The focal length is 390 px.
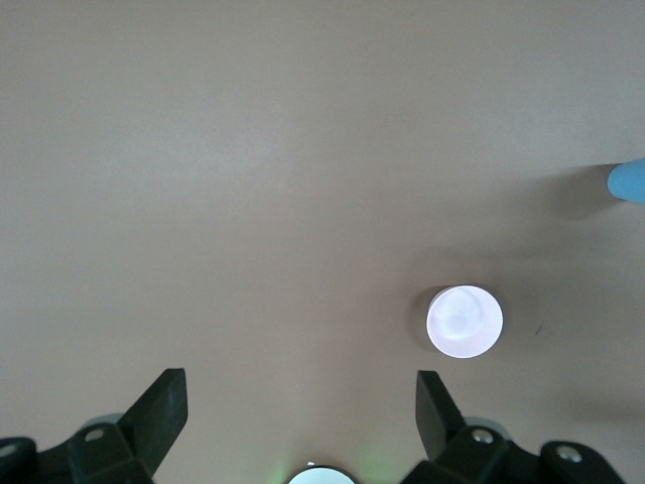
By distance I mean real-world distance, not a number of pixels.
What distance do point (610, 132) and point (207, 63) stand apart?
0.638 m

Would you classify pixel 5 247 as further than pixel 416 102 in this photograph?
Yes

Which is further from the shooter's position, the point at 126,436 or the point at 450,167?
the point at 450,167

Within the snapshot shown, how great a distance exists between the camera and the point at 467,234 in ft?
2.087

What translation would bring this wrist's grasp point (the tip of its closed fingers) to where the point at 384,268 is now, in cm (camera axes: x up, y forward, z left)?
(2.5, 48.7, -10.8)

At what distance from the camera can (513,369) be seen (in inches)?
26.33

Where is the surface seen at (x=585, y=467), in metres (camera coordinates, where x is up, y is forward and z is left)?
(-0.052, 0.092, -0.062)

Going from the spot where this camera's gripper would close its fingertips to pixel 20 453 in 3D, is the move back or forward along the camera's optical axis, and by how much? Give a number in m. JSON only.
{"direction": "back", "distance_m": 0.065}

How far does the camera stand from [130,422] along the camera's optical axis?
0.382 ft

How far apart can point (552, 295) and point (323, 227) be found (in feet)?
1.309

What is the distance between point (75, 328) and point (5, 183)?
0.273 m

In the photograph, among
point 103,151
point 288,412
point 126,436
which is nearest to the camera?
point 126,436

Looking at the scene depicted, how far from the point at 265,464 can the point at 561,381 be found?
54.9cm

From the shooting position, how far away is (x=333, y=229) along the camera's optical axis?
0.644 m

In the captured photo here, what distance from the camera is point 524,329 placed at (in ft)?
2.155

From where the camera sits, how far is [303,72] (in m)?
0.606

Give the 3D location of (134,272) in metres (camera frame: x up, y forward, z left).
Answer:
(-0.046, 0.671, 0.330)

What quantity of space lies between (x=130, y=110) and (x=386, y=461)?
2.460 ft

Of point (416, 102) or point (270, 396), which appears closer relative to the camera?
point (416, 102)

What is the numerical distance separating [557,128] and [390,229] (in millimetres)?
302

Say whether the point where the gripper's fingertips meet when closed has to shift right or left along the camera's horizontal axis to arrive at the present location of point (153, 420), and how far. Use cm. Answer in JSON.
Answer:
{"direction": "left", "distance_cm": 4.5}

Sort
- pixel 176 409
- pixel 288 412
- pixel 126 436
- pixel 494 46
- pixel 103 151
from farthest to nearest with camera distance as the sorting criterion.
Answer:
1. pixel 288 412
2. pixel 103 151
3. pixel 494 46
4. pixel 176 409
5. pixel 126 436

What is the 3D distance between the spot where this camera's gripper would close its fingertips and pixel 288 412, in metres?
0.588

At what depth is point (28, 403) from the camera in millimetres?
720

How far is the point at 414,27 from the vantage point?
1.932ft

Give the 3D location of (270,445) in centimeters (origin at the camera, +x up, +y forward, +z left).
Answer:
(-36.4, 71.2, 10.1)

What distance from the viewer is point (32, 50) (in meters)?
0.619
